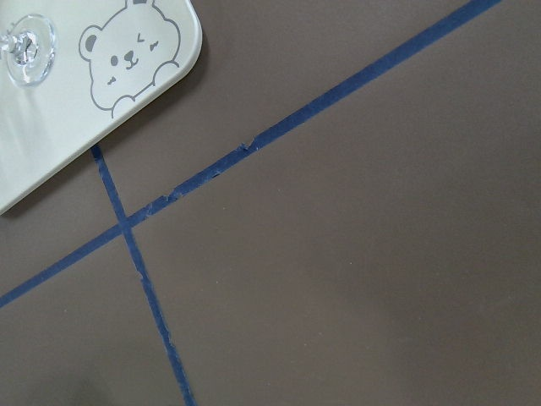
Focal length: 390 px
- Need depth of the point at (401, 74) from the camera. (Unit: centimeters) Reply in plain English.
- The point at (401, 74) appears at a camera distance of 24.7 centimeters.
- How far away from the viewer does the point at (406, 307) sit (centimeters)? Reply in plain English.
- In this image, the depth of the point at (406, 307) is roughly 24.4 centimeters.
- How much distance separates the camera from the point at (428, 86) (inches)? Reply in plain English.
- Measured from the camera, the point at (428, 86) is 9.5 inches away.
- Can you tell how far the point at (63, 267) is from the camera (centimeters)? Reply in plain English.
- The distance between the lens and the point at (63, 267) is 36.2 centimeters.
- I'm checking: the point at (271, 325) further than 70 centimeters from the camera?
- no
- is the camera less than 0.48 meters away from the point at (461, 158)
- yes
